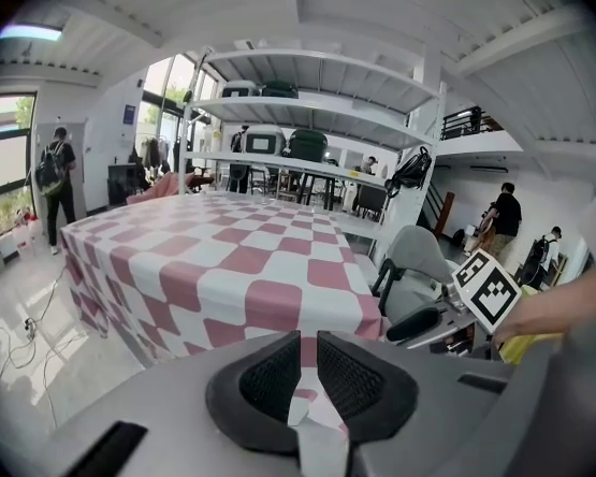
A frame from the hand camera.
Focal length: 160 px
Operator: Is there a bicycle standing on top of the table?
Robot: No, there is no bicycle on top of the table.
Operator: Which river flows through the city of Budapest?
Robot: The Danube
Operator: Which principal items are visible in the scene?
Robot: The scene includes a table with a checked cloth, a metal shelving unit holding cases, a chair, a black-and-white square marker and several people.
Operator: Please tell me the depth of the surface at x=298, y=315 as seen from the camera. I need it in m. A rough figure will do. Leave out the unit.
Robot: 0.17
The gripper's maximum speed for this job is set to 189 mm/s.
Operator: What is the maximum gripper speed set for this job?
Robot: The maximum gripper speed is set to 189 mm/s.
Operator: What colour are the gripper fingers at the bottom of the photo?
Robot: The gripper fingers are black.
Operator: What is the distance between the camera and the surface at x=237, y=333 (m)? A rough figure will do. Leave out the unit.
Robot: 0.18
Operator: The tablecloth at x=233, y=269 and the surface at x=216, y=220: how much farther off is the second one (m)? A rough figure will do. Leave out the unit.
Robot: 0.20
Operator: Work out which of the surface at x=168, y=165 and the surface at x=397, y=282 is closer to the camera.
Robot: surface at x=397, y=282
